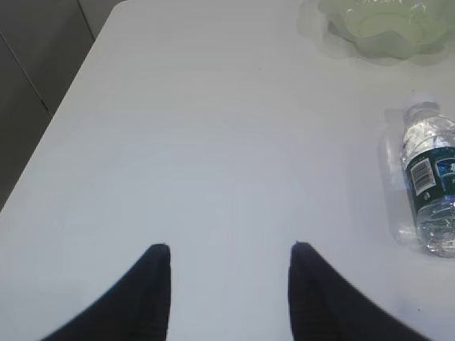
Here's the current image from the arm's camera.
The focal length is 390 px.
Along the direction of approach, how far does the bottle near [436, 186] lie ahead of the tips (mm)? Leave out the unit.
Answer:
209
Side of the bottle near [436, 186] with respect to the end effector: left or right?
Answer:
right
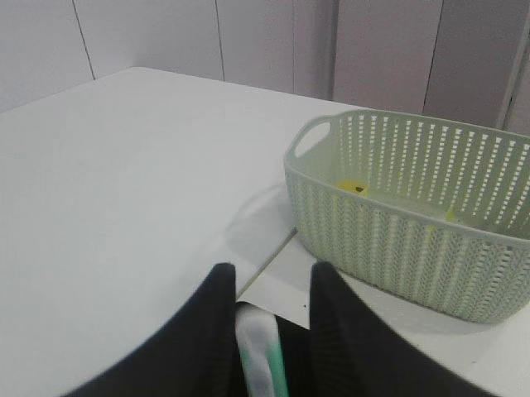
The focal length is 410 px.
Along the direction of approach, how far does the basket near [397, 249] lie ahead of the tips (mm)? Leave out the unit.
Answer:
153
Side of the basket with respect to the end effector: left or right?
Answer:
right
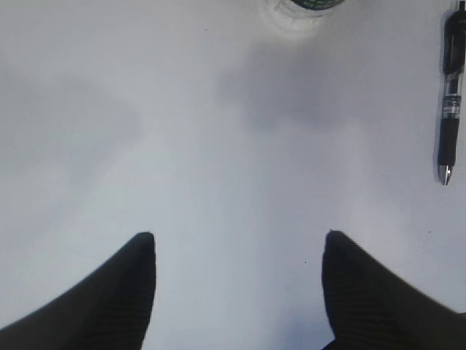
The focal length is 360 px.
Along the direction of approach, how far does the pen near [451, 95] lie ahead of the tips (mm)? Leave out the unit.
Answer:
191
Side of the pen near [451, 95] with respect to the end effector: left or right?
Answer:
right
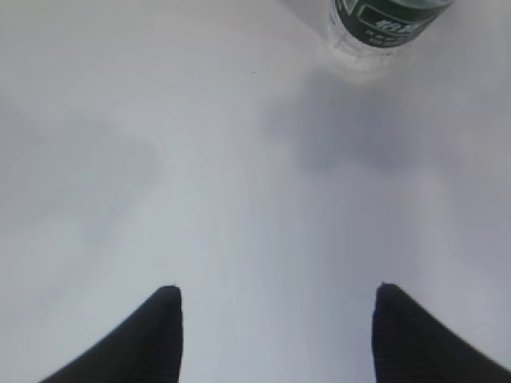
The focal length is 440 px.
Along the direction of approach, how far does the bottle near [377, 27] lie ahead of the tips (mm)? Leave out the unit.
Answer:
140
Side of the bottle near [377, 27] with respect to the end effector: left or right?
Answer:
right
